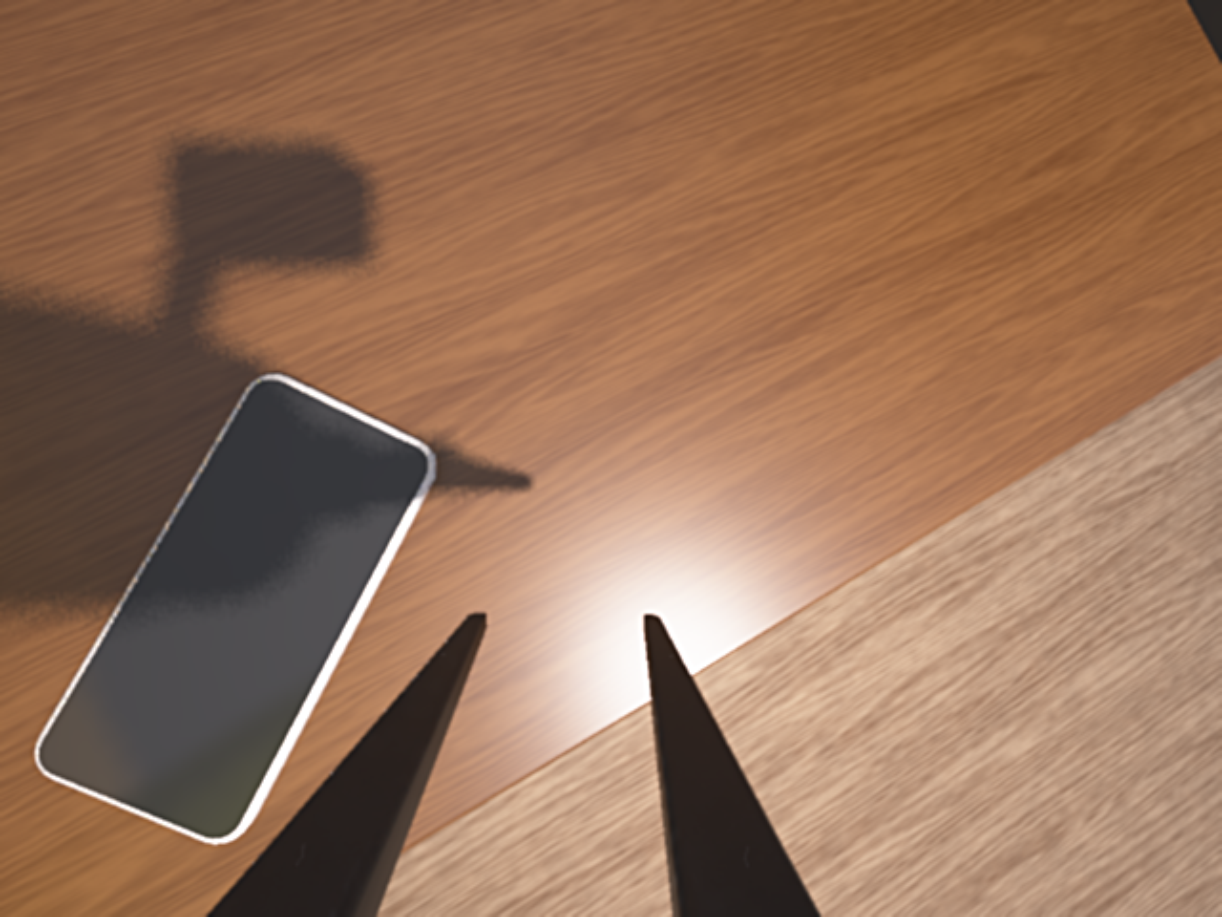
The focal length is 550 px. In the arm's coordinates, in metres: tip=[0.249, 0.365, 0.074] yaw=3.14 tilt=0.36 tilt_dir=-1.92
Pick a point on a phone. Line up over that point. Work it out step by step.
Phone: at (239, 612)
Going straight down, the gripper lands at: (553, 574)
Offset right in the picture ~ -0.114 m
Offset up in the picture ~ -0.011 m
Picture right, in the arm's axes = (cos(yaw), sin(yaw)) = (cos(3.14), sin(3.14)) = (-1.000, 0.002)
Picture up, in the arm's axes = (-sin(yaw), cos(yaw)) = (-0.002, -1.000)
Move = offset right * picture right + offset up * picture up = -0.114 * (-1.000, 0.002) + (-0.011) * (-0.002, -1.000) = (0.114, 0.011) m
Target = tip + move = (0.249, 0.365) + (0.114, 0.011) = (0.363, 0.376) m
Distance to move = sqrt(0.114**2 + 0.011**2) = 0.115 m
Lined up before the move (within 0.02 m)? 0.115 >= 0.02, so no
